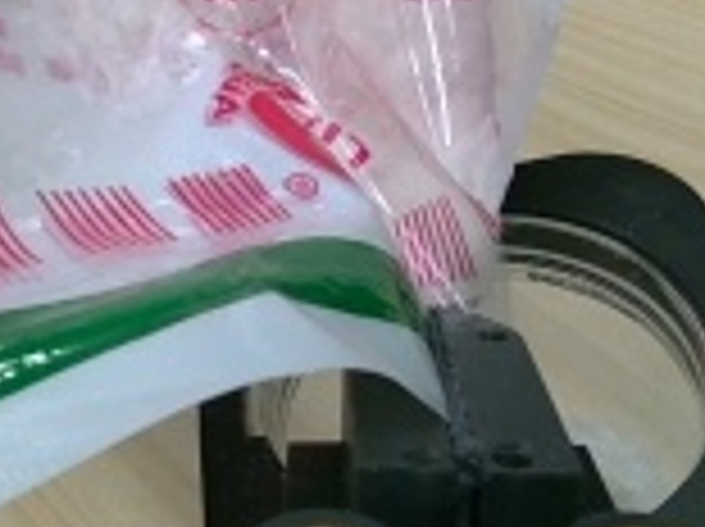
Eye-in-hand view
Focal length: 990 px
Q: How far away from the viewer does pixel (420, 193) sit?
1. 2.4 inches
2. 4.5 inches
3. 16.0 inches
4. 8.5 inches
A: 2.
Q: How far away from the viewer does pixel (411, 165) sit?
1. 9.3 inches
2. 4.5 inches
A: 2.
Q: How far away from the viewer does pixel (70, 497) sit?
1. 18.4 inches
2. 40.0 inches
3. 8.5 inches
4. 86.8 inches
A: 3.
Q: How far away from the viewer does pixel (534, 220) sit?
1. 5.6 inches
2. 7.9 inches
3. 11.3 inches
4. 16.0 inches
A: 1.
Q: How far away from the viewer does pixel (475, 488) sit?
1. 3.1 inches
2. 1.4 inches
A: 1.
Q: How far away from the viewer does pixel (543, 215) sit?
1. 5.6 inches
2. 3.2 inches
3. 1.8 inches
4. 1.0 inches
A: 1.
